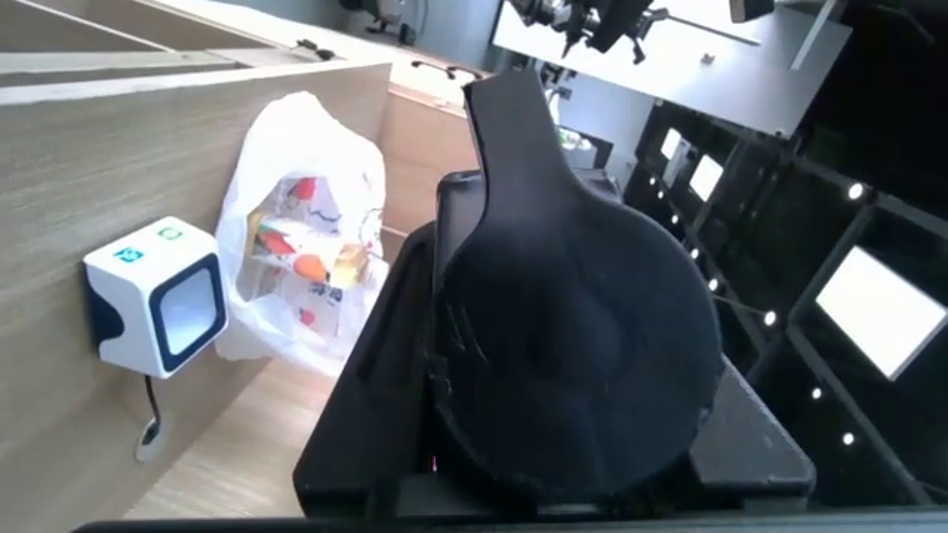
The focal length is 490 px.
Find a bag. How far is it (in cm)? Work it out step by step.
Pixel: (304, 200)
Edge pixels: (302, 94), (302, 363)
Span in the image = 363 - 94 = 269 px
Physical span ~ 33.8 cm
Distance from the camera = focal length * physical span / span in the image = 490 * 33.8 / 269 = 61.6 cm
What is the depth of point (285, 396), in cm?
76.2
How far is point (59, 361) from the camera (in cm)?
40.7
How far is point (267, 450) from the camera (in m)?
0.665
